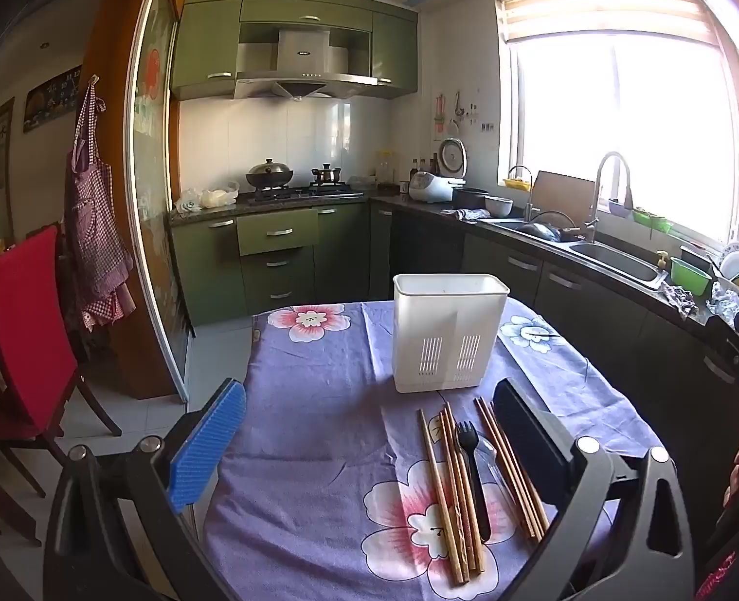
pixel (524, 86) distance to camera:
1302 millimeters
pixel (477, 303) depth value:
346 millimeters
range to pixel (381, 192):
2146 millimeters
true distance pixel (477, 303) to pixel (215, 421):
319 millimeters
